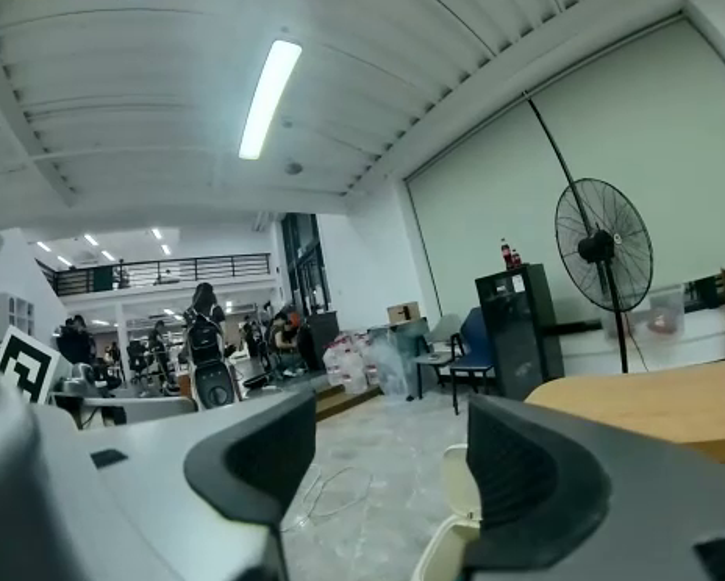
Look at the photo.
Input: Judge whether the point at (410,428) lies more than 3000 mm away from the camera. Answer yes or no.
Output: no
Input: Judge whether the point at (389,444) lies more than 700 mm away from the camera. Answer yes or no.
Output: yes
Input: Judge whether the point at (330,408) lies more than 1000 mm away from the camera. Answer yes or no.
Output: yes
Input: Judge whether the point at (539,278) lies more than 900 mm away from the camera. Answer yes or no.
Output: yes
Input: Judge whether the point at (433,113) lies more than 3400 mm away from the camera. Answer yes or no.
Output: no
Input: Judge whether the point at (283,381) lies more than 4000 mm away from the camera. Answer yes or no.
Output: no
